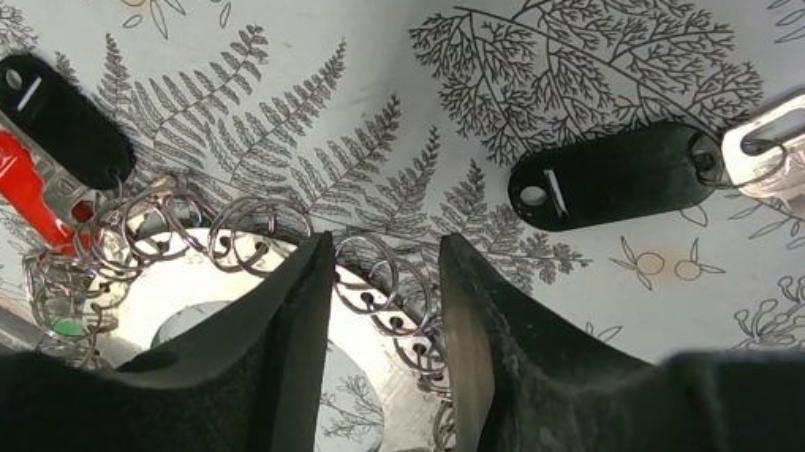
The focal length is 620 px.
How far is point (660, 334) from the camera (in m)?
0.16
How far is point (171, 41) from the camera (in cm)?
16.3
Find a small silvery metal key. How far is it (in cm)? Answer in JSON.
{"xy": [797, 171], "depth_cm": 13.5}
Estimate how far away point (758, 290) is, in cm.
15.1
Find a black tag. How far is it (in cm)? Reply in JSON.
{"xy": [646, 171], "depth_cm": 14.2}
